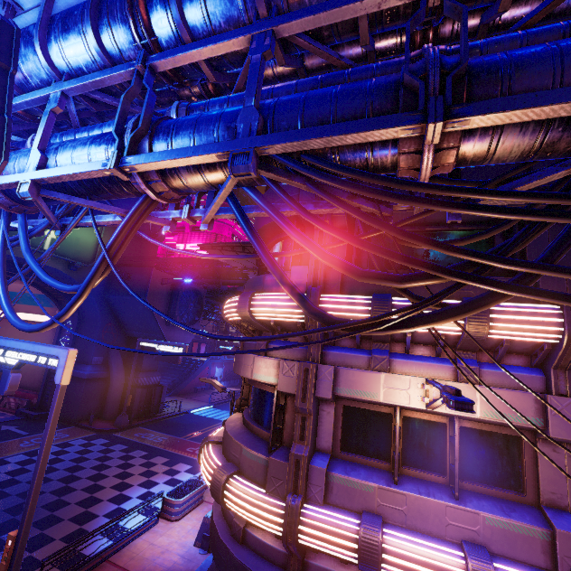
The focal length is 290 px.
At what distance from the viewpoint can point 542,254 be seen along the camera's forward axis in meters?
3.53

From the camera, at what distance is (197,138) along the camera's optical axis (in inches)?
196

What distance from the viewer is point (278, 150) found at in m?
4.11

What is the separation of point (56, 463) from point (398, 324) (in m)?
22.4

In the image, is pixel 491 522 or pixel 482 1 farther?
pixel 491 522

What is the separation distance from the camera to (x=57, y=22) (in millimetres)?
6083

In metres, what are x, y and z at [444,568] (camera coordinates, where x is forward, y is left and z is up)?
(5.14, -2.83, -5.06)

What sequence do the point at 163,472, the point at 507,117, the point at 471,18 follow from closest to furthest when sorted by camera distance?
the point at 507,117, the point at 471,18, the point at 163,472

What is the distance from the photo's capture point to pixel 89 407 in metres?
25.0

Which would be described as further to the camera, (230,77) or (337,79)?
(230,77)

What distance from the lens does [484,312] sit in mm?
5742

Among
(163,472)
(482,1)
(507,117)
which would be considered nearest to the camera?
(507,117)

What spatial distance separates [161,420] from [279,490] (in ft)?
83.5

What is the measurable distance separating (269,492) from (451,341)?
5.38 meters

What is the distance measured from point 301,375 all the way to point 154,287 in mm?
21943

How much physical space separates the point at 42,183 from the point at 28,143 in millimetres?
3474

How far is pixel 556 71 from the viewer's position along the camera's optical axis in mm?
3244

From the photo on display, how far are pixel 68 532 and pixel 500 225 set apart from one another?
17692mm

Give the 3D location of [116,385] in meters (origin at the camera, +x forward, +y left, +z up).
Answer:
(25.91, 15.11, -8.93)

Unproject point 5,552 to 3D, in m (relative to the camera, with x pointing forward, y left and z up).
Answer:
(7.54, 7.25, -6.93)

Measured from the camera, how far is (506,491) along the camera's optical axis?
595cm

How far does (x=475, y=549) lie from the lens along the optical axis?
5.29 meters

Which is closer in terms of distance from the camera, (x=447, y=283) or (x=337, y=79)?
(x=337, y=79)
